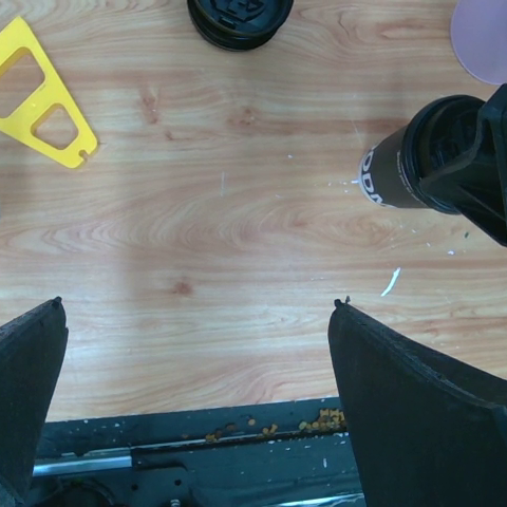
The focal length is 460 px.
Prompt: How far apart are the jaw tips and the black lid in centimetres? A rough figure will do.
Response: 32

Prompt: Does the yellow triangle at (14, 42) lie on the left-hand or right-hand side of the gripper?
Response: left

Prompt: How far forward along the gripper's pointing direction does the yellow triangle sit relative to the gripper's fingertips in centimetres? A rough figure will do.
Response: 31

